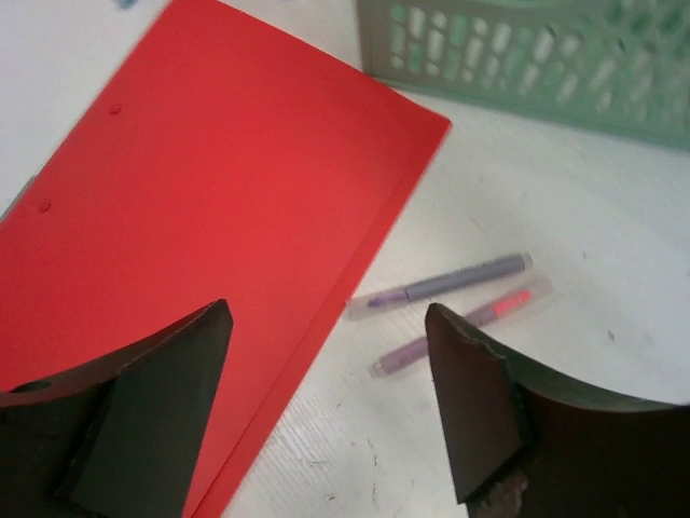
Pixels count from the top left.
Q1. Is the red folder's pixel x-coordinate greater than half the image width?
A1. no

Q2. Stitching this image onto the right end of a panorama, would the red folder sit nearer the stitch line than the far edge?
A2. yes

